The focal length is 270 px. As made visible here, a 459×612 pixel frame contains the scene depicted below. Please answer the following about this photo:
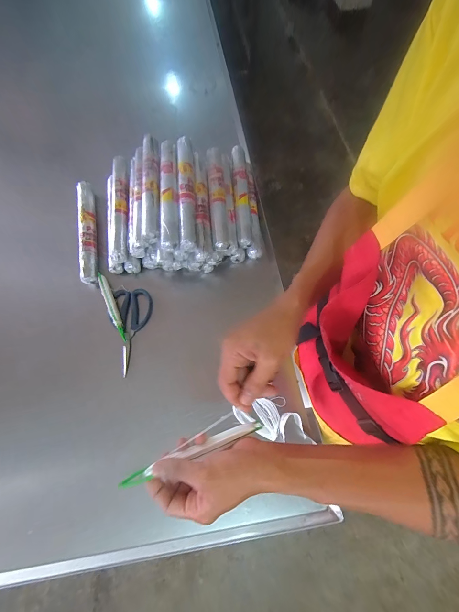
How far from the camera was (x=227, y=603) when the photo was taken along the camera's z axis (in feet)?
3.532

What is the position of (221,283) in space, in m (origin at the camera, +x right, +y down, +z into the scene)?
(-0.022, -0.059, 0.704)

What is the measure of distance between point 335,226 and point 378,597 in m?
1.414

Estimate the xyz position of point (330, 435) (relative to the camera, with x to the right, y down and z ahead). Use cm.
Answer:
(18.3, 23.5, 48.8)

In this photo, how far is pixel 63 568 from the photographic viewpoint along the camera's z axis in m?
0.437

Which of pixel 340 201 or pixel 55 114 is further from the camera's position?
pixel 55 114

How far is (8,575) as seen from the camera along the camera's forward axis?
1.451 feet

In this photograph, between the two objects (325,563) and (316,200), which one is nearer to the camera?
(325,563)

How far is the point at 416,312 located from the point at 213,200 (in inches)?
17.89

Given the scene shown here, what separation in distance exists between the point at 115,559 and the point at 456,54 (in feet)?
2.375

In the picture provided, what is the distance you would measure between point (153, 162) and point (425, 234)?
1.858 ft

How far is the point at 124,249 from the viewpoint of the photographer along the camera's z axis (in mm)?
586

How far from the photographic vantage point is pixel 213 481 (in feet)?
0.921

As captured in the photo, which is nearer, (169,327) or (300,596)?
(169,327)

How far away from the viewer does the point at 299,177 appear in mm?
1796

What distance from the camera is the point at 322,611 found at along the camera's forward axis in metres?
1.006

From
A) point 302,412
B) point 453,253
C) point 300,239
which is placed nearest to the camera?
point 453,253

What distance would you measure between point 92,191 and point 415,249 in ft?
2.407

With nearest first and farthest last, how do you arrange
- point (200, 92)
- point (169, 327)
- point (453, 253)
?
1. point (453, 253)
2. point (169, 327)
3. point (200, 92)

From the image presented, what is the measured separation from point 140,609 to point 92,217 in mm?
1511

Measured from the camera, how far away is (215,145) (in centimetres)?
128.7

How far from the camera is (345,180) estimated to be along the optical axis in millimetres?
1827

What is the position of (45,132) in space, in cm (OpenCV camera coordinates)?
(-57.0, -53.8, 83.3)
